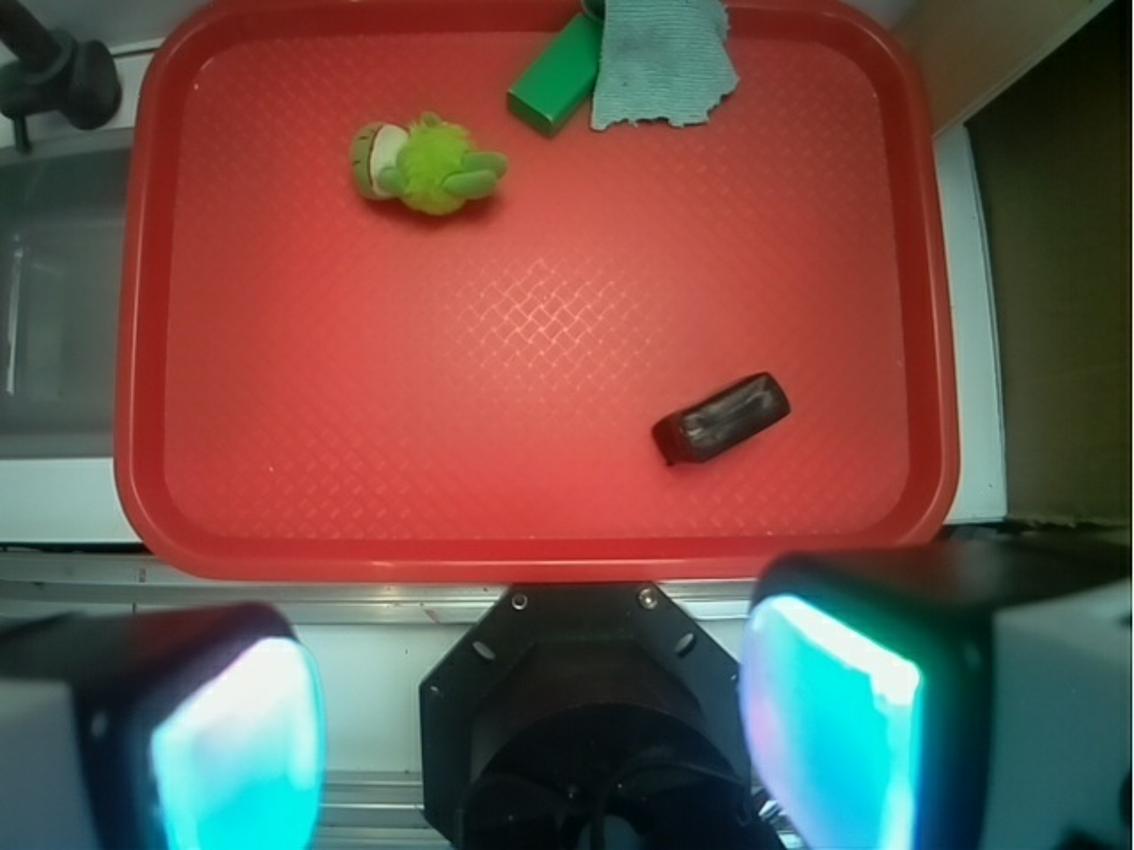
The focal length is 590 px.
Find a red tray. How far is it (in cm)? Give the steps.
Pixel: (530, 532)
Edges: (123, 291), (945, 291)
Span in pixels = 945 - 123 = 822 px
Physical span ≈ 40.4 cm
Distance = focal length × physical span / span in pixels = 590 × 40.4 / 822 = 29.0 cm
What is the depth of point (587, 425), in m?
0.29
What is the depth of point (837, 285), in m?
0.29
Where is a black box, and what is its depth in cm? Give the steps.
Pixel: (722, 418)
Edges: (661, 451), (784, 391)
Span in pixels = √((784 - 661)² + (451 - 391)²) = 137 px
Physical span ≈ 6.1 cm
Distance = focal length × physical span / span in pixels = 590 × 6.1 / 137 = 26.3 cm
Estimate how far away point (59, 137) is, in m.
0.29
